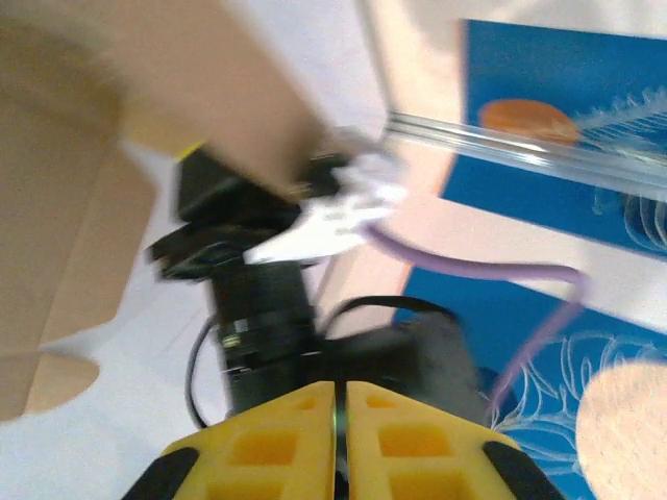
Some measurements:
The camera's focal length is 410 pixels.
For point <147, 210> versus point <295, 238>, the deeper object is point <147, 210>.
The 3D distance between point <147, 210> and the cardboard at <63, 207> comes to 6.9 cm.
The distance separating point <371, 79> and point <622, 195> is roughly 46.6 cm.
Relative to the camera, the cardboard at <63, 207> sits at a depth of 27.0 cm.
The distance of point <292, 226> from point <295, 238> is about 1.6 cm.
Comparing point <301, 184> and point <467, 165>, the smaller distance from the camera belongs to point <301, 184>.
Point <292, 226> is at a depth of 21.6 cm.
